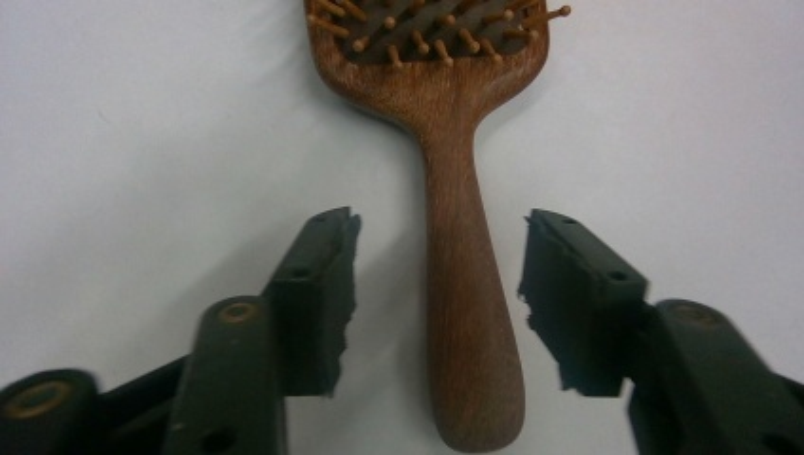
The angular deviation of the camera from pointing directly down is 7°.
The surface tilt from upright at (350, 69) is 80°.
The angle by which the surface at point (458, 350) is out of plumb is 70°.
